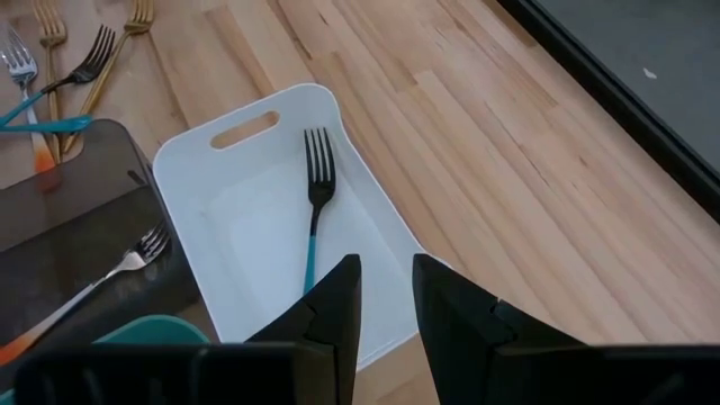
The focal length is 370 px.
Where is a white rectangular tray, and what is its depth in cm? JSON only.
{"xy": [371, 243], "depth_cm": 31.4}
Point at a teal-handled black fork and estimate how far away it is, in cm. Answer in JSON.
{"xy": [313, 201], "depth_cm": 31.9}
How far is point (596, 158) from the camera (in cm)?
36.0
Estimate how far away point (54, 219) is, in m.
0.318
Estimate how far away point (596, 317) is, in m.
0.301
